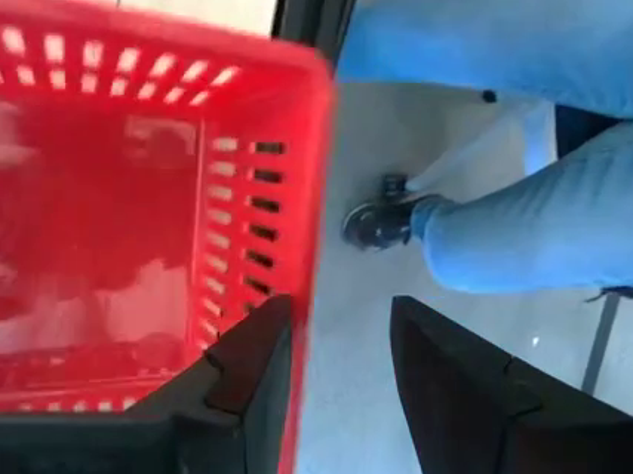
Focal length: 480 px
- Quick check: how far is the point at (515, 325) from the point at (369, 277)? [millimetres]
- About 399 millimetres.
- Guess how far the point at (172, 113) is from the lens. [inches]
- Maybe 5.6 inches.
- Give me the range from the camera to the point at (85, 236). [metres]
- Roughly 0.146 metres from the viewpoint.
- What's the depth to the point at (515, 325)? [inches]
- Its depth is about 41.4 inches.
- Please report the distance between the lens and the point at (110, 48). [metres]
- I'd say 0.093 metres.
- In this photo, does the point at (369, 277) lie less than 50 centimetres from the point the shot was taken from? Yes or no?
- No
